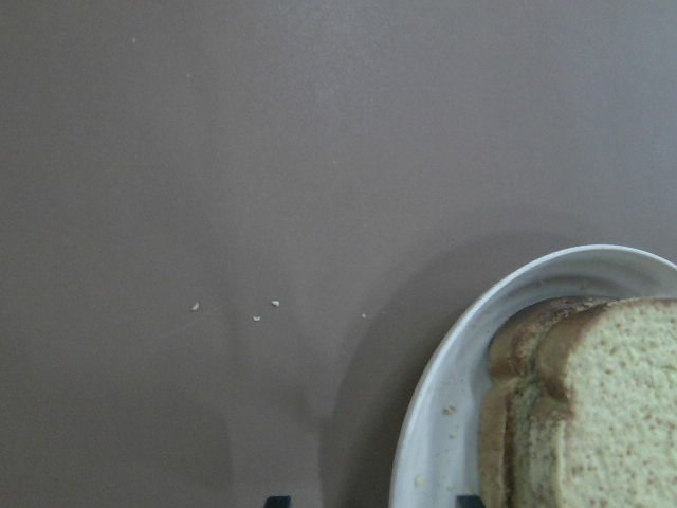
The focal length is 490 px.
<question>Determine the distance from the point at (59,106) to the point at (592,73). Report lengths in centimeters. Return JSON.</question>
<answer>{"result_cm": 24.4}</answer>
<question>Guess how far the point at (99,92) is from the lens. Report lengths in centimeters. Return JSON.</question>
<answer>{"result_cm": 17.1}</answer>
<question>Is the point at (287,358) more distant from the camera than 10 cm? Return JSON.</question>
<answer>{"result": true}</answer>
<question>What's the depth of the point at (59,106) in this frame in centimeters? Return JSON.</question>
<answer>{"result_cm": 16.6}</answer>
